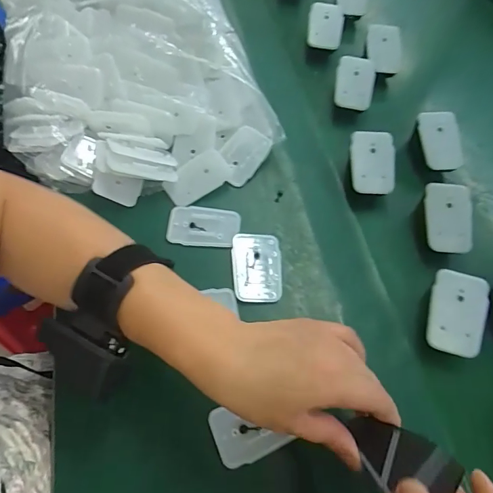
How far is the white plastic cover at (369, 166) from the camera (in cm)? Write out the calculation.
Endpoints: (372, 131), (372, 194)
Real span ≈ 6.6 cm
Apparent span = 194 - 131 = 63 px
Focal length ≈ 400 px
Distance from the camera = focal length * real span / apparent span = 400 * 6.6 / 63 = 41.9 cm
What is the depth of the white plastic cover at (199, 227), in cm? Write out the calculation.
Endpoints: (168, 222), (239, 231)
Real span ≈ 7.2 cm
Apparent span = sqrt((239 - 168)^2 + (231 - 222)^2) = 72 px
Distance from the camera = focal length * real span / apparent span = 400 * 7.2 / 72 = 40.0 cm
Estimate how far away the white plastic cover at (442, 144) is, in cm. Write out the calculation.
Endpoints: (434, 111), (446, 171)
Real span ≈ 6.7 cm
Apparent span = sqrt((446 - 434)^2 + (171 - 111)^2) = 61 px
Distance from the camera = focal length * real span / apparent span = 400 * 6.7 / 61 = 43.9 cm
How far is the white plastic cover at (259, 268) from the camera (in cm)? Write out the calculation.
Endpoints: (256, 234), (256, 303)
Real span ≈ 6.5 cm
Apparent span = 303 - 234 = 69 px
Distance from the camera = focal length * real span / apparent span = 400 * 6.5 / 69 = 37.7 cm
